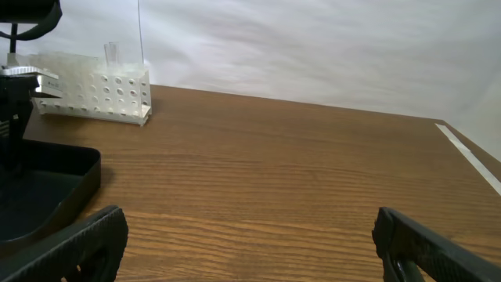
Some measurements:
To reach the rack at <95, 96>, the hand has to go left.
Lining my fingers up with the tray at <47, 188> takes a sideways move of 246 millimeters to the left.
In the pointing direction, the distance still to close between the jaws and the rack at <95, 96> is 333 millimeters.
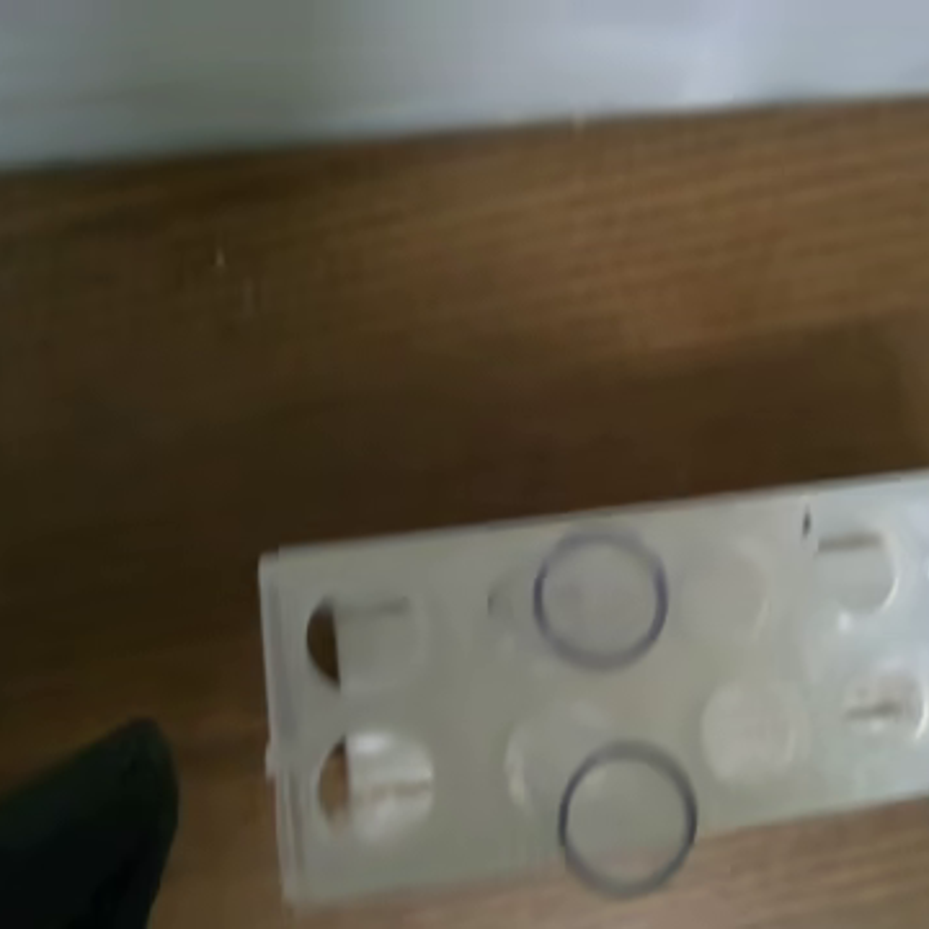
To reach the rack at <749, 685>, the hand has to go right.
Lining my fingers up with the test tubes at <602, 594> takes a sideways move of 5 millimeters to the right.
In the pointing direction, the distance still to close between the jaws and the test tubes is 46 millimeters.
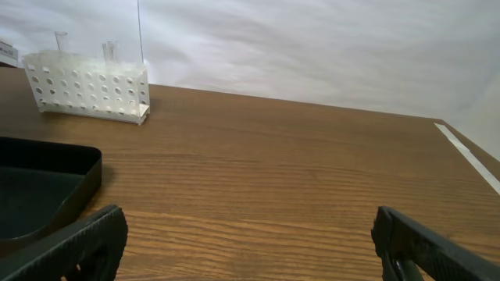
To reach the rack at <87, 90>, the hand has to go left.
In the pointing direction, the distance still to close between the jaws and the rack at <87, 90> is 333 millimeters.
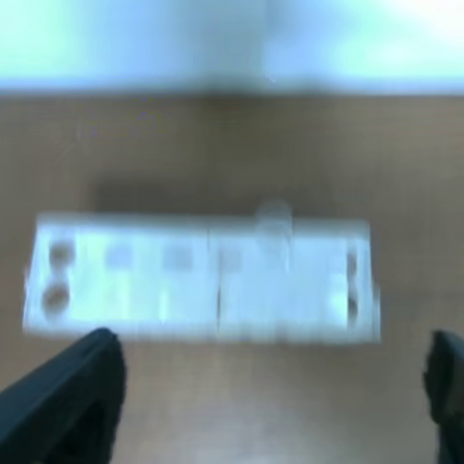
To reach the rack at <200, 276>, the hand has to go left.
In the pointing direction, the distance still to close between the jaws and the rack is 118 millimeters.
